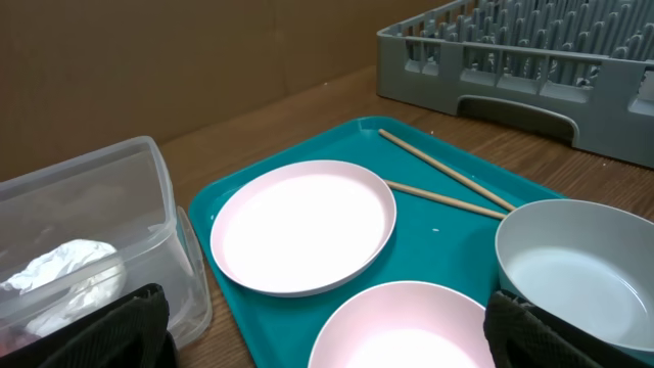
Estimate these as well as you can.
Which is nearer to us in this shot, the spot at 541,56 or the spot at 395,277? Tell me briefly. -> The spot at 395,277 is in front.
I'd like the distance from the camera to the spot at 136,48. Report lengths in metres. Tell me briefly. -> Somewhere near 0.496 meters.
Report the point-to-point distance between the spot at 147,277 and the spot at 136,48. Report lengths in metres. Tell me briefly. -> Around 0.419 meters.
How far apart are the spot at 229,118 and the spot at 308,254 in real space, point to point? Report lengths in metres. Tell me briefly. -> I get 0.393 meters.
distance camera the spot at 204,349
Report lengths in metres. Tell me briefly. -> Looks like 0.258 meters.
